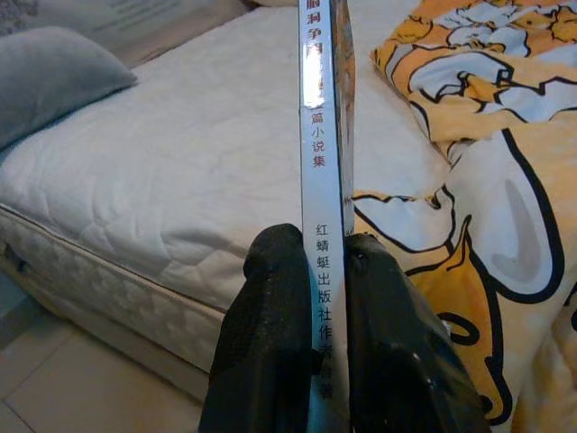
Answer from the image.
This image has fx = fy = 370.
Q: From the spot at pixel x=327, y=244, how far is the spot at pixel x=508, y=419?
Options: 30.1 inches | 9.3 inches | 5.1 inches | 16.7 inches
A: 9.3 inches
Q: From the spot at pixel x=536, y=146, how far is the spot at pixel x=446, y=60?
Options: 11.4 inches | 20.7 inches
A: 11.4 inches
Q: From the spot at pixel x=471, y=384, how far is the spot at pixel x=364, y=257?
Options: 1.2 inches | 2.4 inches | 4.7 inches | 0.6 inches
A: 1.2 inches
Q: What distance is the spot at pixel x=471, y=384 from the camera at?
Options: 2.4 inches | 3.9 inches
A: 2.4 inches
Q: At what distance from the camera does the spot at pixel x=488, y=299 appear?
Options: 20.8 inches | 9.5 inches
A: 9.5 inches
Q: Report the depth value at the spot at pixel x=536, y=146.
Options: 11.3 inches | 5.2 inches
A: 11.3 inches
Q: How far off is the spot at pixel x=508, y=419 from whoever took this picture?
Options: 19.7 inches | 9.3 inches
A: 9.3 inches
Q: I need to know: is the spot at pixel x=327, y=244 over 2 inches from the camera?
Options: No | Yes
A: Yes
